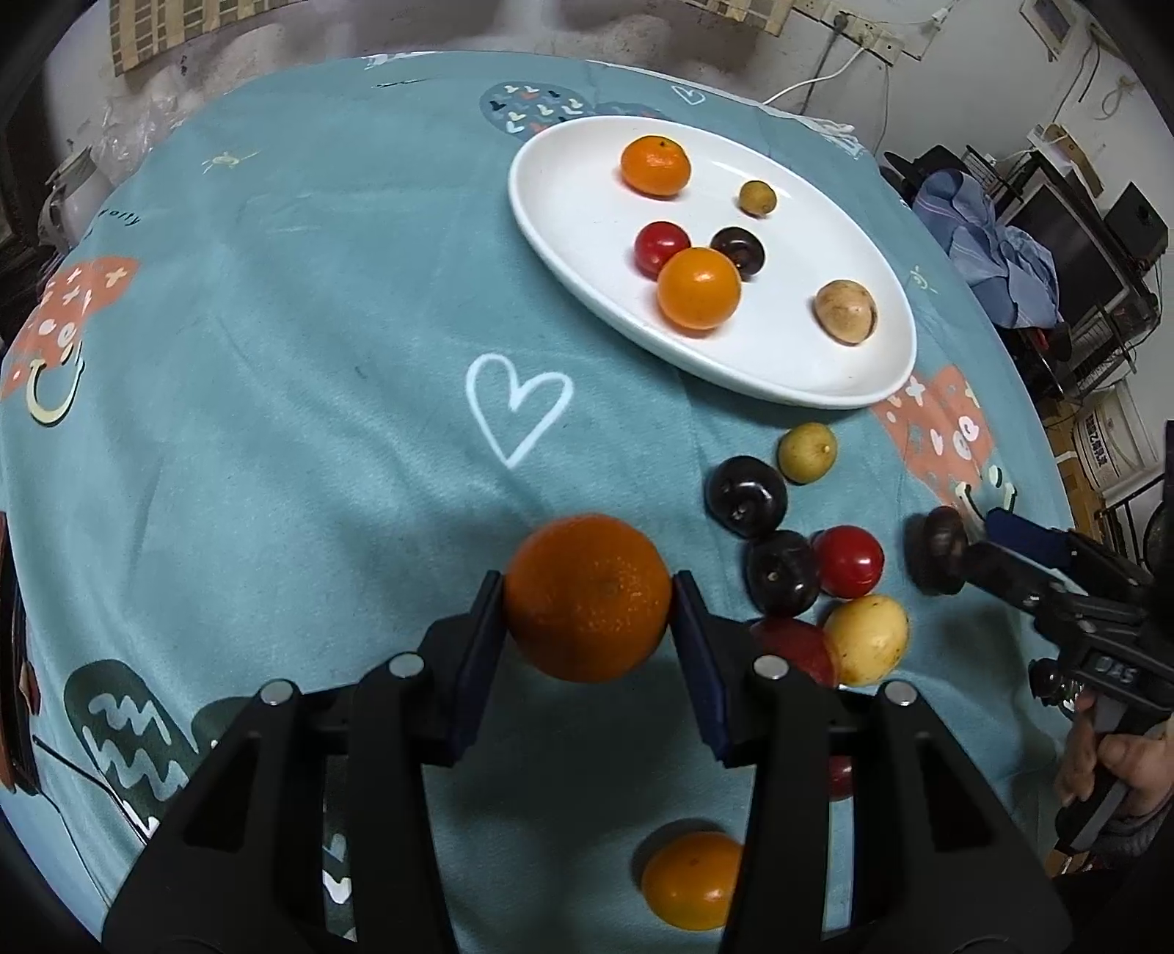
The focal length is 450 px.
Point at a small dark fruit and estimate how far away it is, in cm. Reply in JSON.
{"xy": [743, 492], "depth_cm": 15.8}
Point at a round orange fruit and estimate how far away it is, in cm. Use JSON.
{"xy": [588, 591], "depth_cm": 10.0}
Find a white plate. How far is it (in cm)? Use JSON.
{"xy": [572, 203], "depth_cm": 22.6}
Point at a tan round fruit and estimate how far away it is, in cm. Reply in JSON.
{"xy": [845, 310], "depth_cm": 21.1}
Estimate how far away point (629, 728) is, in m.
0.133
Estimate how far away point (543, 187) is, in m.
0.212
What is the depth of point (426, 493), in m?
0.148
